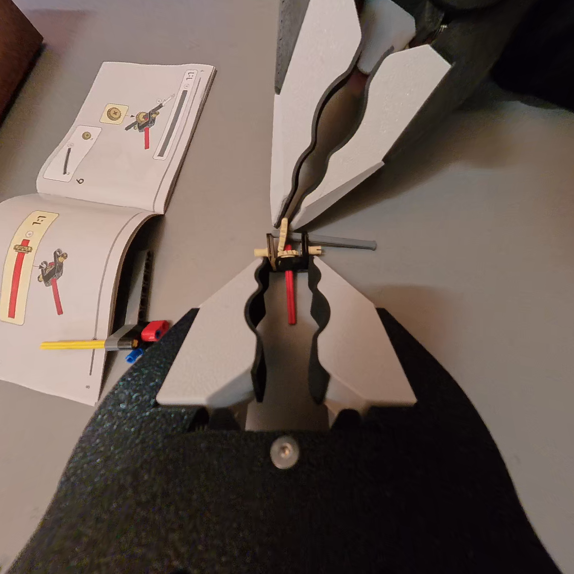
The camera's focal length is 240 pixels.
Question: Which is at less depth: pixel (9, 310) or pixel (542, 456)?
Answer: pixel (542, 456)

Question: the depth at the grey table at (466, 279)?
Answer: about 0.142 m

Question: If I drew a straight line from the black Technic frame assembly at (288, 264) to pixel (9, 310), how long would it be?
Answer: about 0.173 m

